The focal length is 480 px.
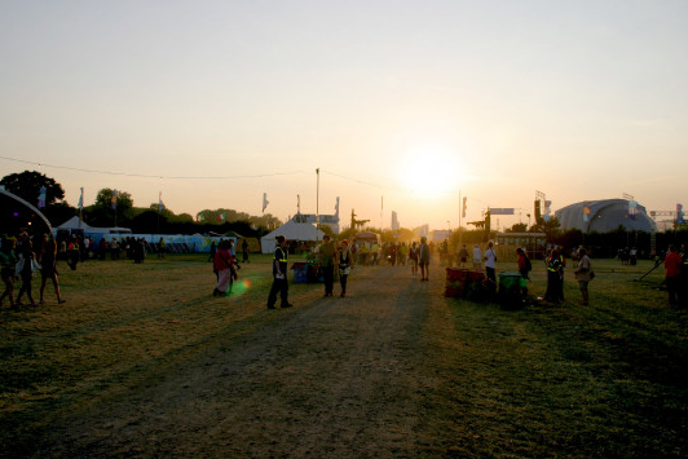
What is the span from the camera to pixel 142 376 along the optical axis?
6.51 m

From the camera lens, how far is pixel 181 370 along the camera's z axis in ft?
22.4

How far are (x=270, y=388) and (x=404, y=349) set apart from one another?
2.96 metres

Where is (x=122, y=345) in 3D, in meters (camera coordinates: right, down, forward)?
(-3.92, 2.06, 8.42)

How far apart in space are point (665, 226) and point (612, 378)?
8170 cm

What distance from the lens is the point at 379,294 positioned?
1672 cm

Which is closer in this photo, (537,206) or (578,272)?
(578,272)

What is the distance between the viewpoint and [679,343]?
9.44 meters

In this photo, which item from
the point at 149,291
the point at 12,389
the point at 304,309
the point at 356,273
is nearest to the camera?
the point at 12,389

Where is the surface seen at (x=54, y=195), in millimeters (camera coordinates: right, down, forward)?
(-42223, -4882, 69497)

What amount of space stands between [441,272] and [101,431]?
1042 inches

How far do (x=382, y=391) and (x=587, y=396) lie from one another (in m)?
2.63

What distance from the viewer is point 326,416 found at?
4.99m

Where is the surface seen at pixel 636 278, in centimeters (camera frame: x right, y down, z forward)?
(1536, 259, 2514)

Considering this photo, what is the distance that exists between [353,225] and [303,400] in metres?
55.9

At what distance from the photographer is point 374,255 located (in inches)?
1407

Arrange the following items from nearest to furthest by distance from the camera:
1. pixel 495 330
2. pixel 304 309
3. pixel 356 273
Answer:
pixel 495 330, pixel 304 309, pixel 356 273

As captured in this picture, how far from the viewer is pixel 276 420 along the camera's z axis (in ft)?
16.0

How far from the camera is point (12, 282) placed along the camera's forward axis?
38.5 feet

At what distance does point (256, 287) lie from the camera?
18.7 meters

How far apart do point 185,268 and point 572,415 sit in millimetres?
27215

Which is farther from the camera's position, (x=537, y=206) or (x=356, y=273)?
(x=537, y=206)

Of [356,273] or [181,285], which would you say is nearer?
[181,285]
